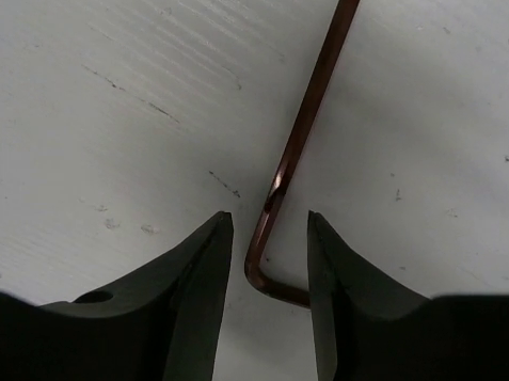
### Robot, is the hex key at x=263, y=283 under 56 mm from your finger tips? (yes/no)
Yes.

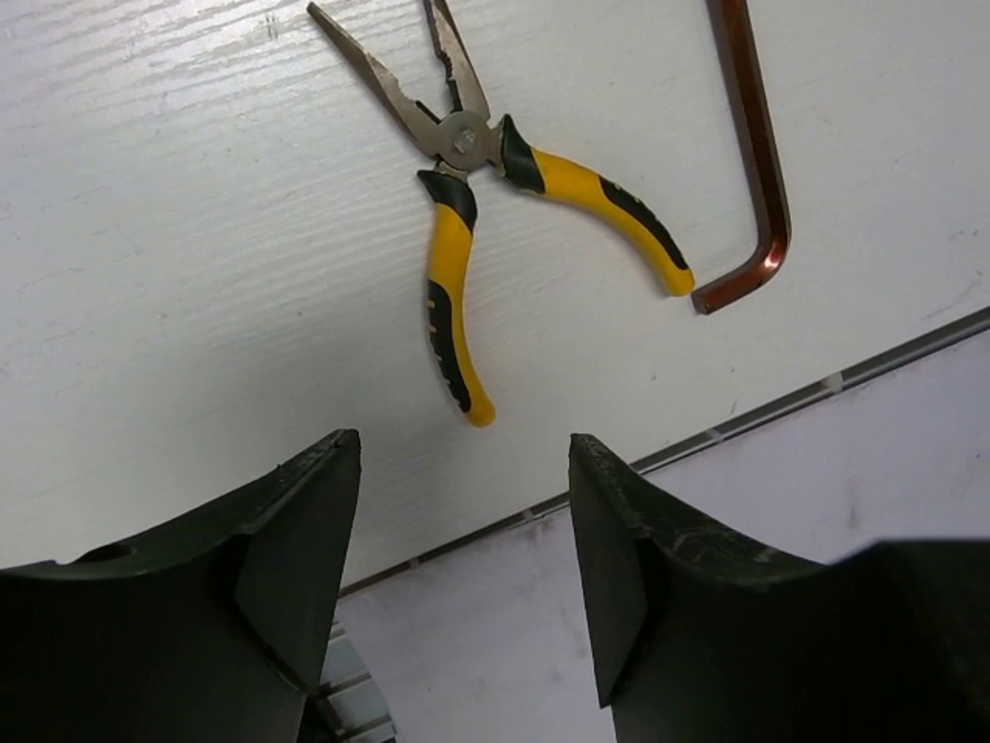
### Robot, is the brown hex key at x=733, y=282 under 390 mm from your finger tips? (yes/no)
Yes.

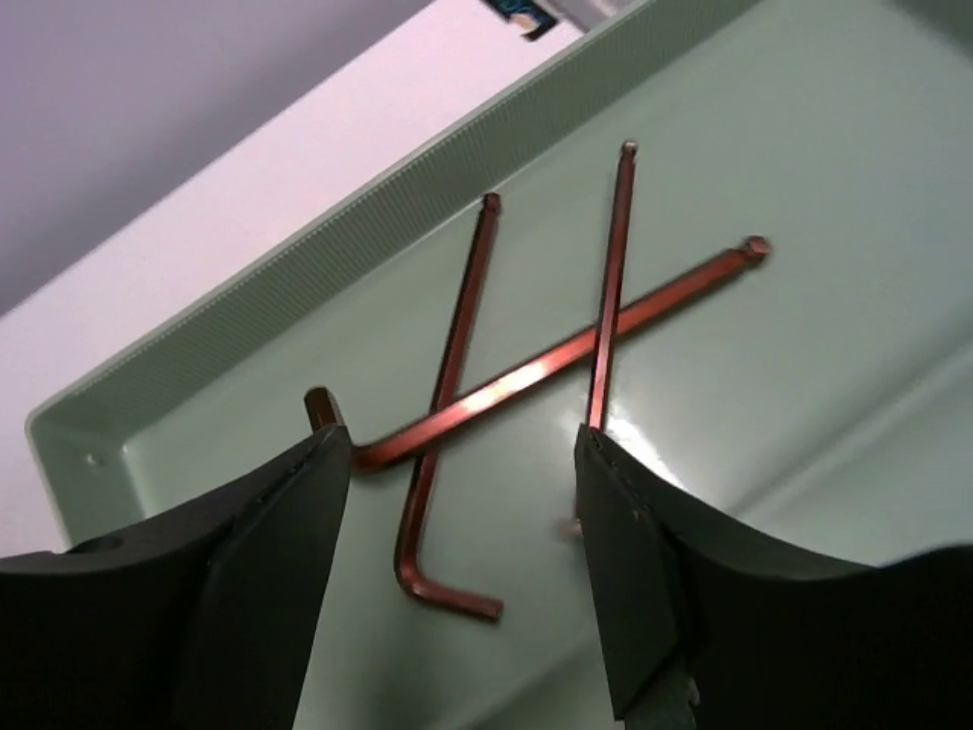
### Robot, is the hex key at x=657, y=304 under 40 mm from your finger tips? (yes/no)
No.

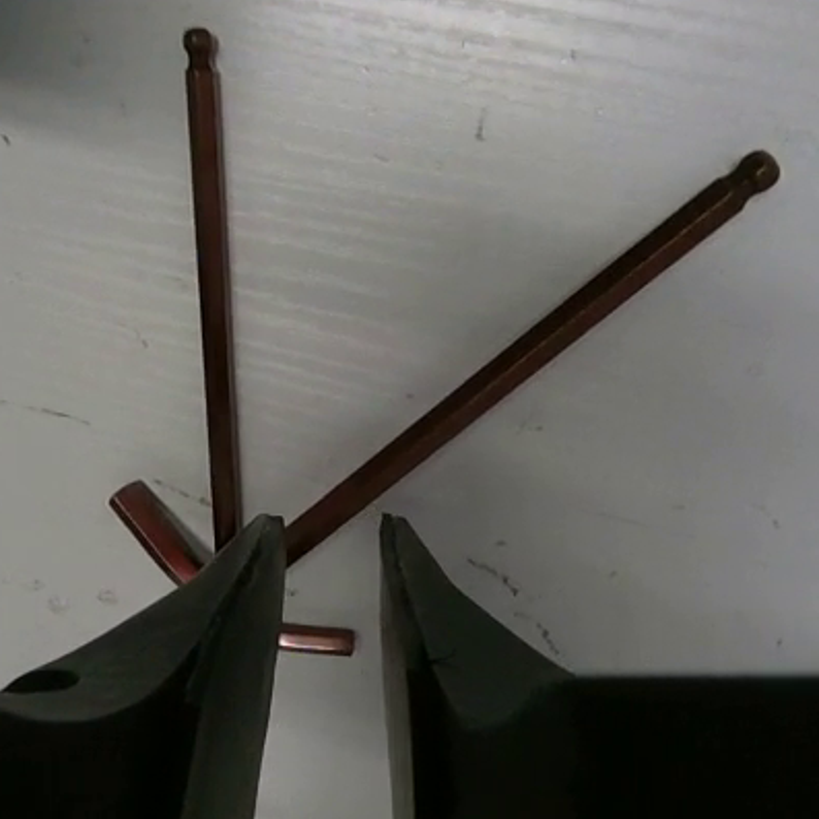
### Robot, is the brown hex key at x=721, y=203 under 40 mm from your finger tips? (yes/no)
No.

